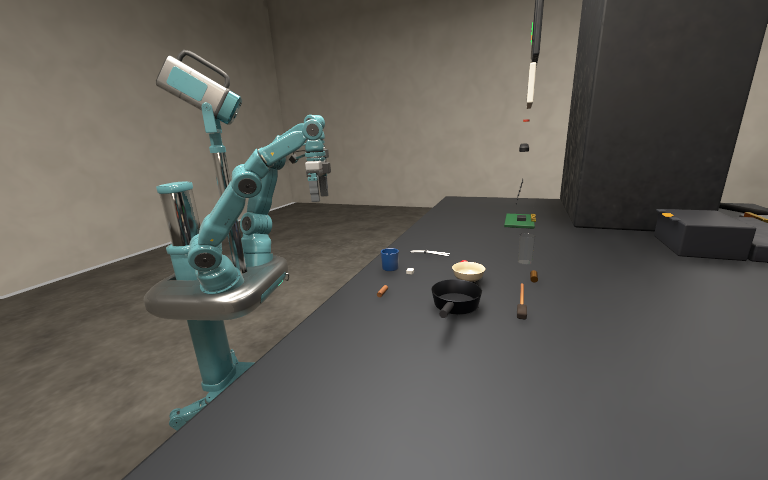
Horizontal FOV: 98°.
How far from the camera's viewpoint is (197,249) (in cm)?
115.5

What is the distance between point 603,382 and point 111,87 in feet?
18.444

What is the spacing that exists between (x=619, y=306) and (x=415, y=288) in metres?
0.644

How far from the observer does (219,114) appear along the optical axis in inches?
48.39

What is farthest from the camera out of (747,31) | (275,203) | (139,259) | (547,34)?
(275,203)

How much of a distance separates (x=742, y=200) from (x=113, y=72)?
8616 mm

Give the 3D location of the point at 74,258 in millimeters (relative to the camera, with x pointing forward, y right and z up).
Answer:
(3927, -3648, -218)

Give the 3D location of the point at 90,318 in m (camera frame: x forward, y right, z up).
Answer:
(2.860, -2.519, -0.674)

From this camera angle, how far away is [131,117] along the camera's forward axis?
438.6cm

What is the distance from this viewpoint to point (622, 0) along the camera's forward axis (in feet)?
4.913

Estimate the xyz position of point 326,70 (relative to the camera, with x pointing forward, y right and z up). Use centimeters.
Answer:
(642.1, -110.8, 326.6)

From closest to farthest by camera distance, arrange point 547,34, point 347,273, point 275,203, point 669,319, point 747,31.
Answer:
point 669,319
point 747,31
point 347,273
point 547,34
point 275,203

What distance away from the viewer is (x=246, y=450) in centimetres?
61.3

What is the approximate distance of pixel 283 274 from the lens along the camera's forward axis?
5.071ft

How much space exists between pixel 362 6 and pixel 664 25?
18.422 ft

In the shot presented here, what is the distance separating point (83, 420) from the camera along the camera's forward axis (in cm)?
179.1

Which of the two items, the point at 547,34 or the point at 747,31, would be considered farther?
the point at 547,34

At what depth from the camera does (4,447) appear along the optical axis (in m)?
1.650

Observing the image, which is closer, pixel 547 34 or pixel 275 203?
pixel 547 34

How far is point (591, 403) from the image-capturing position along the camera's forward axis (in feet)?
2.233

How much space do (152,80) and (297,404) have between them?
5536 millimetres

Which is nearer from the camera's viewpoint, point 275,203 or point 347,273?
point 347,273

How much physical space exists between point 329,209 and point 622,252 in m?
5.699
